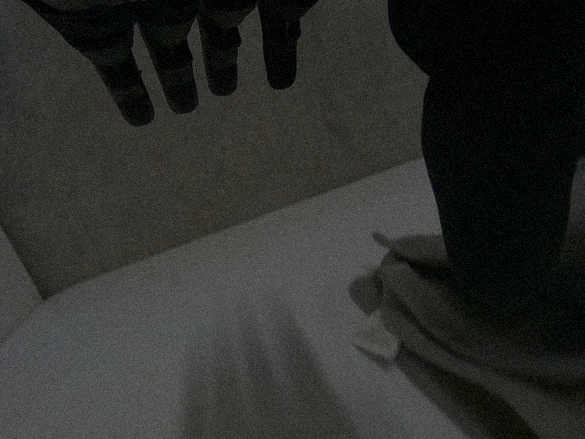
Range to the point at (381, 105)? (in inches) 27.3 in.
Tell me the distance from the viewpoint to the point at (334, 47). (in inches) 25.5 in.
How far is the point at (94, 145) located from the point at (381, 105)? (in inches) 20.5 in.
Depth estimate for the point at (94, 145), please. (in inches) 23.2 in.
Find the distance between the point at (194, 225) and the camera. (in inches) 25.9 in.
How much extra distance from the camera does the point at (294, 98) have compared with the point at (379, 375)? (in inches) 16.2 in.
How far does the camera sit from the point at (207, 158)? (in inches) 25.1 in.
